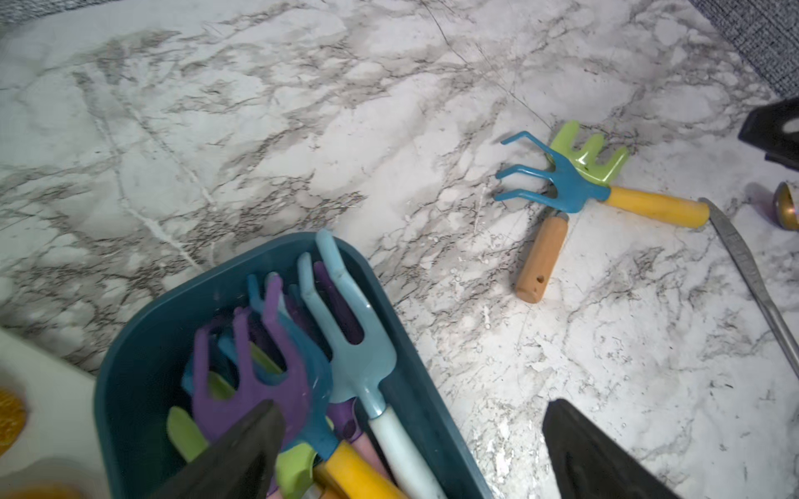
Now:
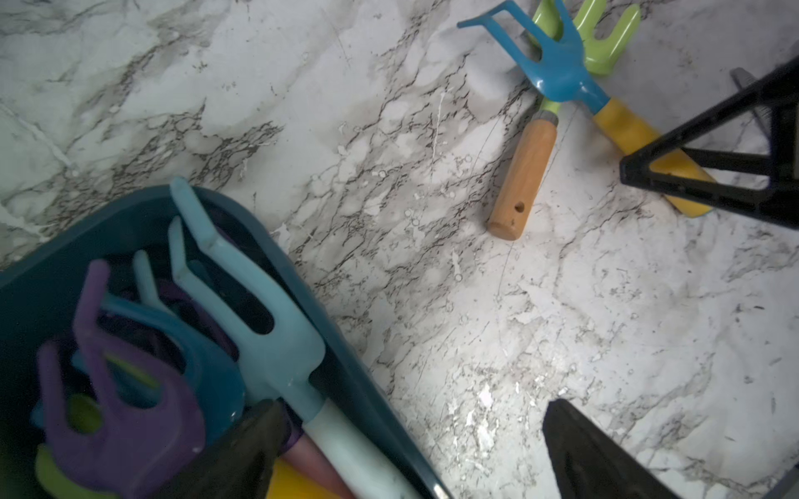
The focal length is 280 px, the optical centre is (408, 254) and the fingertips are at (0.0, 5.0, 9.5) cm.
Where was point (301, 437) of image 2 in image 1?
[364, 432]
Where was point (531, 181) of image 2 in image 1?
[549, 260]
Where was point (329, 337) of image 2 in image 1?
[404, 354]
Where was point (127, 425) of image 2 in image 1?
[255, 396]
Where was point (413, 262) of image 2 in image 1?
[454, 309]
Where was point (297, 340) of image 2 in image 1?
[377, 353]
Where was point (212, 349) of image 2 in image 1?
[316, 349]
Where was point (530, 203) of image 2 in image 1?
[548, 277]
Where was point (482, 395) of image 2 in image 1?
[502, 427]
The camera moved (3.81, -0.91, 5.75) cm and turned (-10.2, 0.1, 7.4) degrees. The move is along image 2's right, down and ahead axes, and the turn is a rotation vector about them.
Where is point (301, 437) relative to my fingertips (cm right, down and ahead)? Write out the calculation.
Same point in image 1: (364, 432)
Lens distortion: small
Without the rotation = (364, 432) rotated by (10.2, -0.1, -7.4) degrees = (386, 372)
Shift in x = 386 - 301 = 85 px
Pixels from centre = 386 - 408 = -22 px
Depth = (focal length · move right - pixels from centre · move ahead) / shift = (280 · 3.81 - (-22) · 5.75) / 85 = (1066.8 - (-126.5)) / 85 = 1193.3 / 85 = 14.0 cm
Right of the camera ≈ -5.4 cm
Down from the camera ≈ 8.6 cm
From the fingertips = (right, down, depth) - fingertips = (-5.4, 8.6, 14.0) - (0.0, 5.0, 9.5) = (-5.4, 3.6, 4.5) cm
Between the fingers? no
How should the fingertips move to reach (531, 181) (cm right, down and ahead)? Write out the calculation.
Same point in image 1: (549, 260)
Lens distortion: small
Without the rotation = (549, 260) rotated by (10.2, -0.1, -7.4) degrees = (547, 191)
Shift in x = 547 - 531 = 16 px
Pixels from centre = 547 - 408 = 139 px
Depth = (focal length · move right - pixels from centre · move ahead) / shift = (280 · 3.81 - 139 · 5.75) / 16 = (1066.8 - 799.25) / 16 = 267.55 / 16 = 16.7 cm
Right of the camera ≈ 7.4 cm
Down from the camera ≈ -4.1 cm
From the fingertips = (right, down, depth) - fingertips = (7.4, -4.1, 16.7) - (0.0, 5.0, 9.5) = (7.4, -9.1, 7.2) cm
Between the fingers? no
